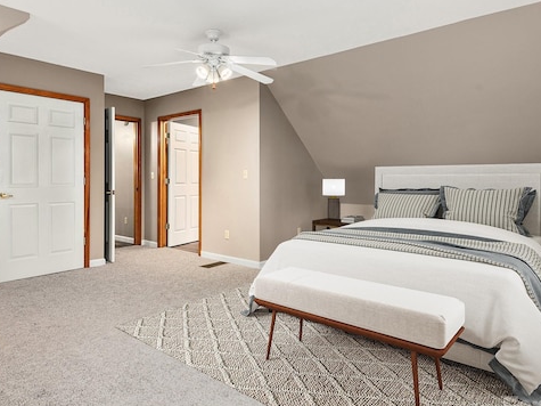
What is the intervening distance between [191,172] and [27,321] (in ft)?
12.9

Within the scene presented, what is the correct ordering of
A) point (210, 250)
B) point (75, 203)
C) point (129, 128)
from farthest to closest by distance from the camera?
point (129, 128), point (210, 250), point (75, 203)

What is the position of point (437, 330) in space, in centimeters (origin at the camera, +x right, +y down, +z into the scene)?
(77, 59, 186)

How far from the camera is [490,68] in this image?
12.0ft

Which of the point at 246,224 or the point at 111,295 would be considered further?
the point at 246,224

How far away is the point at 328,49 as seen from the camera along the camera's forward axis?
392cm

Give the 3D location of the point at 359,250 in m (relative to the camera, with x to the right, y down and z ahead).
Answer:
(0.63, 0.34, 2.84)

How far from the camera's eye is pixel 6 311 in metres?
3.23

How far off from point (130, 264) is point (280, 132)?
2629 mm

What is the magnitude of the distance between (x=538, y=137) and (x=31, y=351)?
4.78m

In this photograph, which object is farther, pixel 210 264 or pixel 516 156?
pixel 210 264

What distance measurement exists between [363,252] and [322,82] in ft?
8.14

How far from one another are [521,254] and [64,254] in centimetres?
455

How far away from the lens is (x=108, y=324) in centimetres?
300

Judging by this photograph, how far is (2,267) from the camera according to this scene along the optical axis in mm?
4069

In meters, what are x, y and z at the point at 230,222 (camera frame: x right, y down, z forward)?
(-0.54, 0.26, 5.23)

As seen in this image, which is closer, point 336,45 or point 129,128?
point 336,45

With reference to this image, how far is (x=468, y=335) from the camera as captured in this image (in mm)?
2252

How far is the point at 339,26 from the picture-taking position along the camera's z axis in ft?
10.9

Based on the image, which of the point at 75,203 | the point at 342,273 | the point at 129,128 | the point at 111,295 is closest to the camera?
the point at 342,273

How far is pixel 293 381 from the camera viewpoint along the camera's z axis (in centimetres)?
222

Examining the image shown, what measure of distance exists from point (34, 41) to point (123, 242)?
3764mm

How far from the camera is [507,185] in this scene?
165 inches
